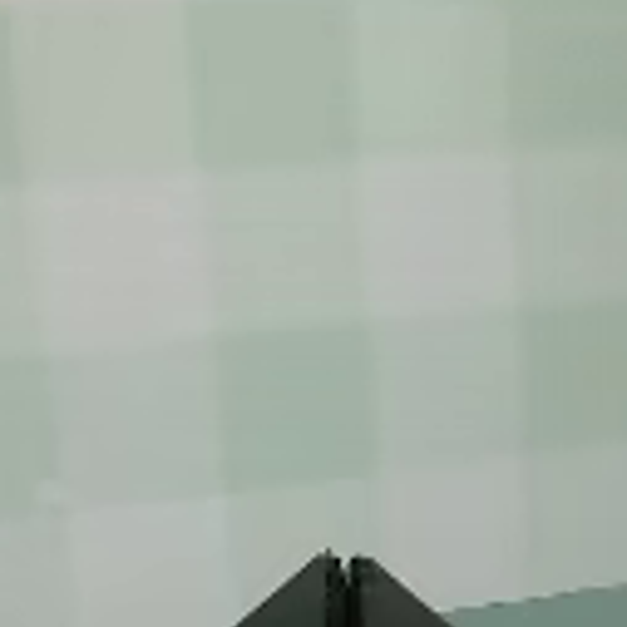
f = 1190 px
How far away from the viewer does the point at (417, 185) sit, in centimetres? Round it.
30 cm
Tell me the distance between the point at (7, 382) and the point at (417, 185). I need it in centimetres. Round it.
11 cm
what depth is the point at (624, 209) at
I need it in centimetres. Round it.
31 cm
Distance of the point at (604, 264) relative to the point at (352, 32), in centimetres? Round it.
9 cm
